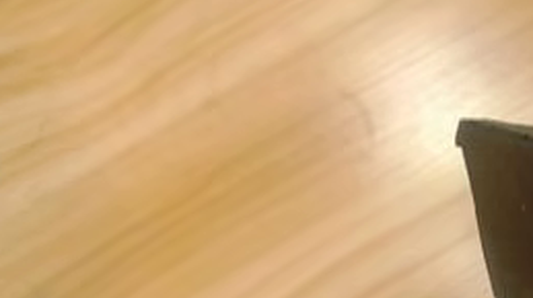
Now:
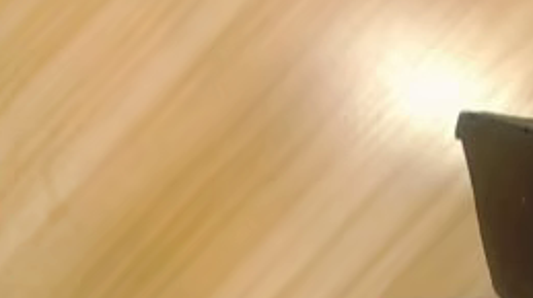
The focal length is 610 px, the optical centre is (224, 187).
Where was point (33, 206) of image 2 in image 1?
[193, 87]
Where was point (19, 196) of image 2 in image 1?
[183, 74]
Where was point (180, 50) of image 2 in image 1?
out of view
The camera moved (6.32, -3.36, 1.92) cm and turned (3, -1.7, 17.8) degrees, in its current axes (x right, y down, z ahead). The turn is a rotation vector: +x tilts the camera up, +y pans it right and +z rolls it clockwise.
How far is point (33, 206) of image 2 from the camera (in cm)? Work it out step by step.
Same point in image 1: (193, 87)
Lens distortion: small
Corrected for the turn = (193, 87) rotated by (-3, 1.7, -17.8) degrees = (187, 131)
Shift in x = 187 − 33 = 154 px
Pixels from centre = 187 − 224 = -37 px
Depth = (focal length × move right − pixels from centre × move ahead) / shift = (610 × 6.32 − (-37) × 1.92) / 154 = (3855.2 − (-71.04)) / 154 = 3926.24 / 154 = 25.5 cm
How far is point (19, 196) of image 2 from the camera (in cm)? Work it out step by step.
Same point in image 1: (183, 74)
Lens distortion: small
Corrected for the turn = (183, 74) rotated by (-3, 1.7, -17.8) degrees = (174, 121)
Shift in x = 174 − 19 = 155 px
Pixels from centre = 174 − 224 = -50 px
Depth = (focal length × move right − pixels from centre × move ahead) / shift = (610 × 6.32 − (-50) × 1.92) / 155 = (3855.2 − (-96)) / 155 = 3951.2 / 155 = 25.5 cm
